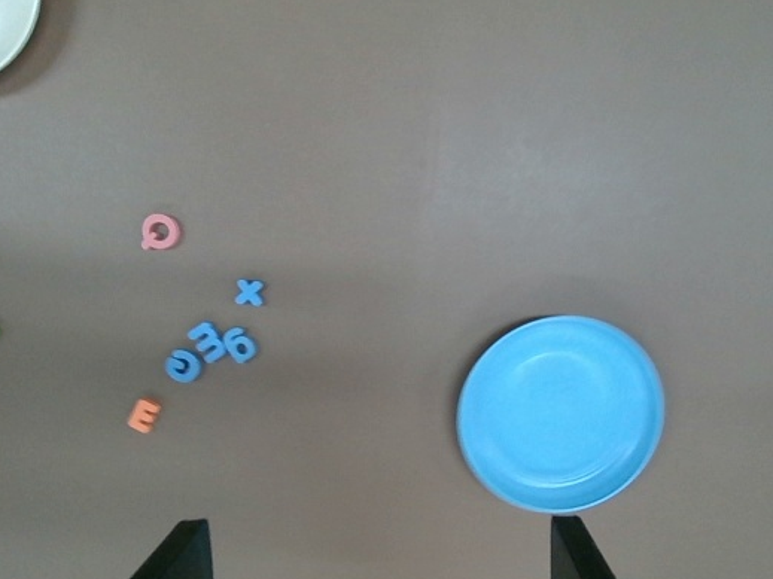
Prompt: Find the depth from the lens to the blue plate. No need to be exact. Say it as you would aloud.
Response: Fifty-seven centimetres

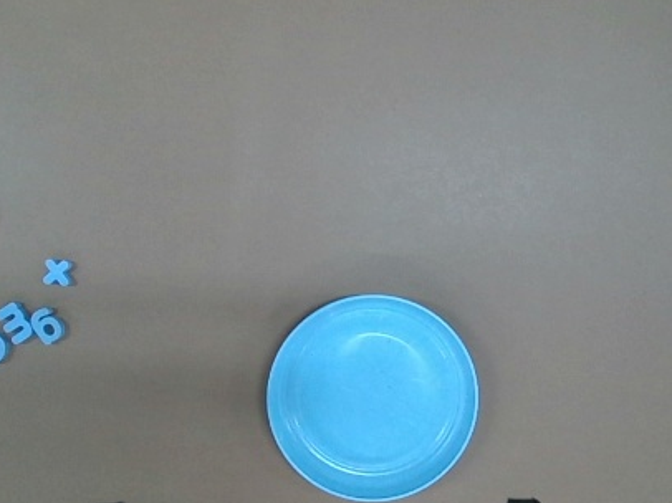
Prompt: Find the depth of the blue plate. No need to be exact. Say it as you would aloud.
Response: Sixty-two centimetres

